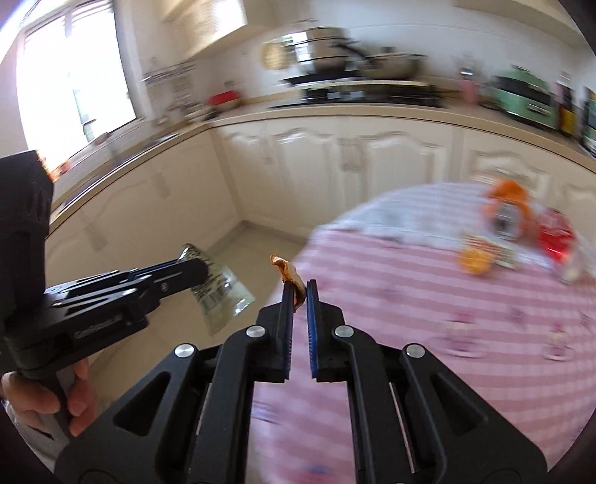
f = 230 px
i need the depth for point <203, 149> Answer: Roughly 115.4 centimeters
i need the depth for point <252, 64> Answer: Roughly 135.9 centimeters
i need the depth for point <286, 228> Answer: Roughly 134.1 centimeters
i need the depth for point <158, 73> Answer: Roughly 115.6 centimeters
